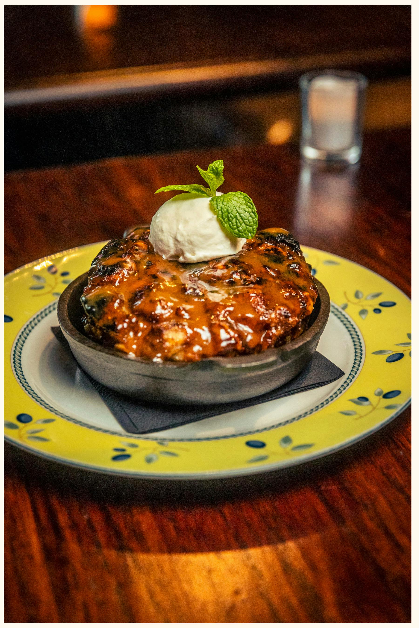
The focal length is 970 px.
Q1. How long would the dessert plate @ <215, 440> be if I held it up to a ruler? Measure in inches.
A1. It comes to about 8.0 in.

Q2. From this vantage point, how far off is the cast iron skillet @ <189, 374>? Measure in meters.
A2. 0.465 m.

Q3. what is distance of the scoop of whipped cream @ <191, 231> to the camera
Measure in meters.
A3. The camera is 0.519 m from the scoop of whipped cream @ <191, 231>.

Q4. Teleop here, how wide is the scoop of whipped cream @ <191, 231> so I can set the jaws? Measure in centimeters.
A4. Looks like 5.1 cm.

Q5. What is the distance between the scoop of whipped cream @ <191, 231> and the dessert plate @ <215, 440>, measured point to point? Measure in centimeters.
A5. About 11.9 cm apart.

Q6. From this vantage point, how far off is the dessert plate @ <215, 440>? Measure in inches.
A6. Around 18.2 in.

